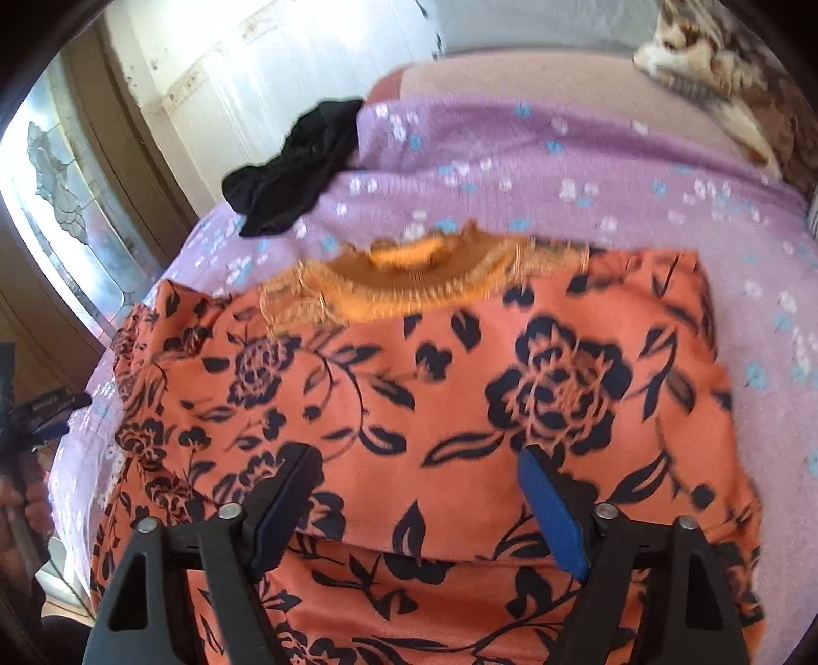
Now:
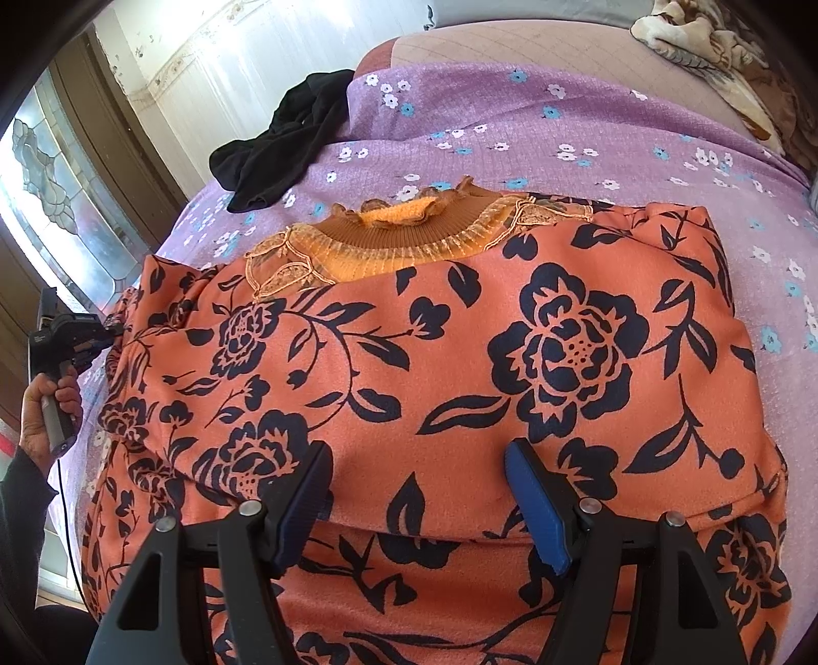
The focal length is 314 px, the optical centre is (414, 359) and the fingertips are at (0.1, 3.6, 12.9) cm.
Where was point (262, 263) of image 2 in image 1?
[276, 298]
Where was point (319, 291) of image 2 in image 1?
[332, 332]
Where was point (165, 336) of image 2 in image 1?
[181, 362]
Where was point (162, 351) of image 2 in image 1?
[179, 376]
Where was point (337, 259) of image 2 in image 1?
[348, 299]
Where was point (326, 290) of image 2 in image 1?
[339, 331]
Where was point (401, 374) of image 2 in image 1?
[406, 413]
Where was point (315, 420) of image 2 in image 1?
[329, 452]
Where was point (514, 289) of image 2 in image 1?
[511, 337]
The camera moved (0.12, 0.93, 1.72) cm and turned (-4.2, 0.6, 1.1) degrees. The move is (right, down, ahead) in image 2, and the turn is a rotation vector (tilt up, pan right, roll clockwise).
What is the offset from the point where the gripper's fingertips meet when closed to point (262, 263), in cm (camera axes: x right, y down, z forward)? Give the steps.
Match in image 1: (276, 298)
Lens distortion: too large to triangulate
Depth ≈ 23.1 cm
Right of the camera ≈ -12.7 cm
Down from the camera ≈ -8.0 cm
Offset = (right, down, depth) - fingertips = (-12.7, -8.0, 23.1) - (0.1, 3.6, 12.9) = (-12.8, -11.6, 10.2) cm
If I closed now, would that point be between the fingertips? no
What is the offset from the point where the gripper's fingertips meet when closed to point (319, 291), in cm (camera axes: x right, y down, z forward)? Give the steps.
Match in image 1: (332, 332)
Lens distortion: too large to triangulate
Depth ≈ 18.3 cm
Right of the camera ≈ -5.8 cm
Down from the camera ≈ -4.2 cm
Offset = (right, down, depth) - fingertips = (-5.8, -4.2, 18.3) - (0.1, 3.6, 12.9) = (-5.9, -7.8, 5.4) cm
If I closed now, would that point be between the fingertips? no
